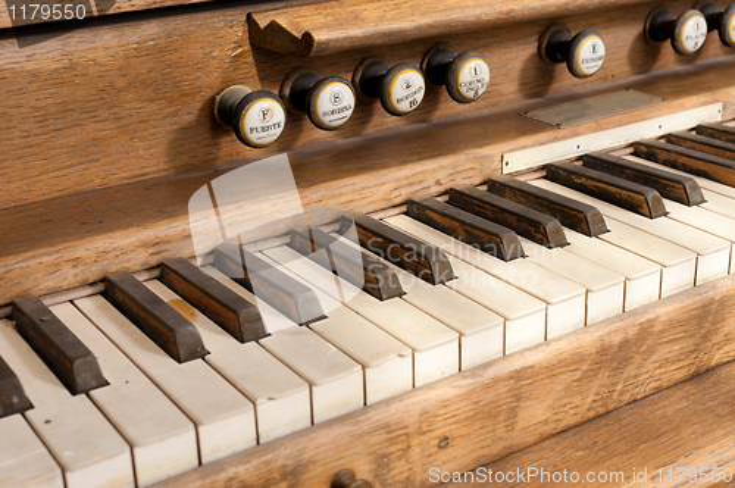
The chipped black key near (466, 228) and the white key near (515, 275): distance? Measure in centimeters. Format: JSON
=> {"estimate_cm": 5.0}
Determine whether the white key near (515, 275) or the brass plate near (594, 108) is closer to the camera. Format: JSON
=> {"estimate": "white key"}
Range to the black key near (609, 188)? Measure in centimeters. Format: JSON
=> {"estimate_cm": 69.7}
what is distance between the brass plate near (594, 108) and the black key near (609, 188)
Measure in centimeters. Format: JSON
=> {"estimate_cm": 8.8}
